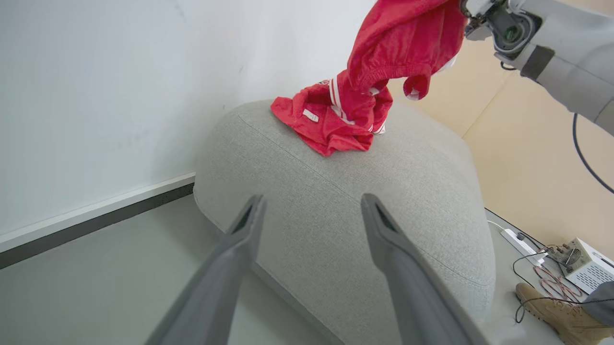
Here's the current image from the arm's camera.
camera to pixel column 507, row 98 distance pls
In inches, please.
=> Depth: 50.2 in.
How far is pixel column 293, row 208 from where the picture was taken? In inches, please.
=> Its depth is about 14.4 in.
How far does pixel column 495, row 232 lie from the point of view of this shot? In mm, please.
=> I'd estimate 1286 mm.
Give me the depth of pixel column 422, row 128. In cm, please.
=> Somewhere near 70.5 cm.
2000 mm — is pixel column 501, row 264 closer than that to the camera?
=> yep
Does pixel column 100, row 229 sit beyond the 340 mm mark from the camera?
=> yep
